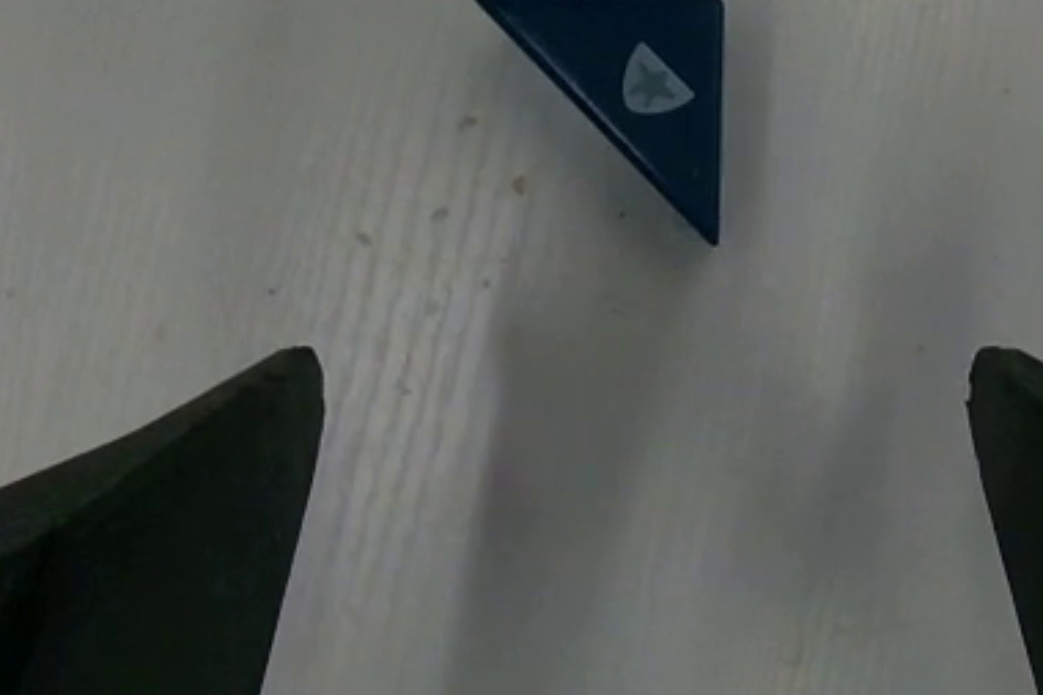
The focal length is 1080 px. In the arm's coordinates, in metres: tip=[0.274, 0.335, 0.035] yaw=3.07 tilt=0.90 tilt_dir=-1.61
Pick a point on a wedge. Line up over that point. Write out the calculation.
Wedge: at (640, 81)
Where the gripper would land: (668, 323)
Error right in the image ~ -0.004 m
Error up in the image ~ 0.040 m
Image right, in the arm's axes = (cos(yaw), sin(yaw)) = (cos(3.07), sin(3.07)) = (-0.997, 0.072)
Image up, in the arm's axes = (-sin(yaw), cos(yaw)) = (-0.072, -0.997)
Move = error right * image right + error up * image up = -0.004 * (-0.997, 0.072) + 0.040 * (-0.072, -0.997) = (0.001, -0.040) m
Target = tip + move = (0.274, 0.335) + (0.001, -0.040) = (0.275, 0.295) m
Distance to move = sqrt(0.001**2 + (-0.040)**2) = 0.040 m
Lined up before moving (within 0.02 m)? 0.040 >= 0.02, so no
